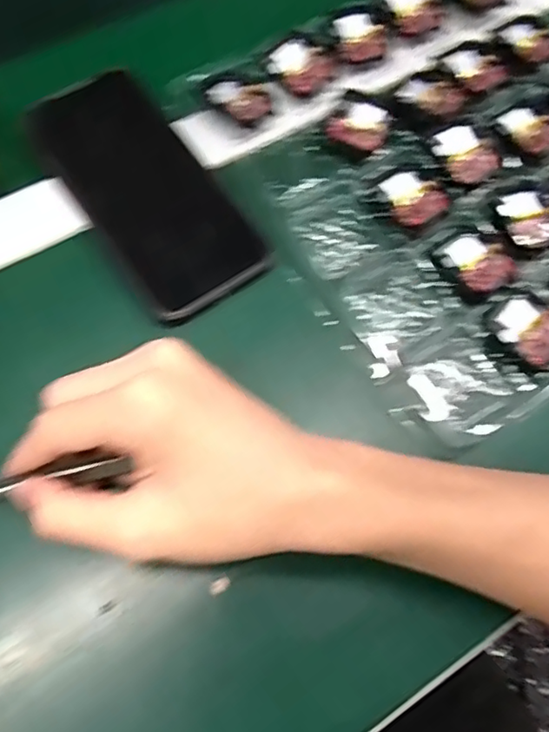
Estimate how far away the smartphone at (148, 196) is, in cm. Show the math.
Edges: (67, 88), (222, 298)
Physical size across the line of sight ≈ 15.0 cm
Size in the image = √((222 - 67)² + (298 - 88)²) = 261 px
Focal length ≈ 600 px
Depth = focal length × physical size / size in the image = 600 × 15.0 / 261 = 34.5 cm
